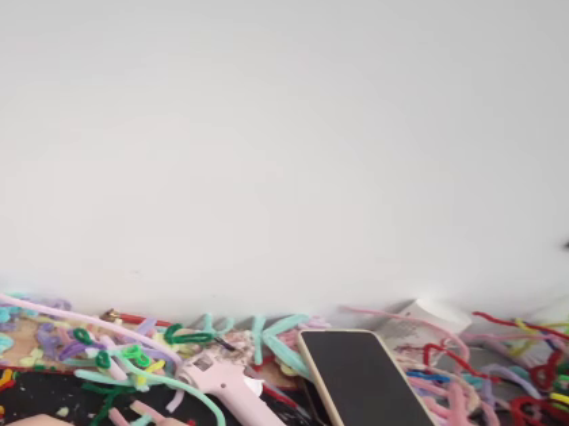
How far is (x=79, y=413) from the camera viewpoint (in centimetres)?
29.0

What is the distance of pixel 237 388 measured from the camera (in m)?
0.357

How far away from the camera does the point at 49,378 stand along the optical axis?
0.308m

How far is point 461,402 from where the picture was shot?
1.460 ft

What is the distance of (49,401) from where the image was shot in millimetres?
285

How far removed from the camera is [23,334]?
339 mm

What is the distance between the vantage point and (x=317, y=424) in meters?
0.379

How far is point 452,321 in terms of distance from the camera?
50.9cm
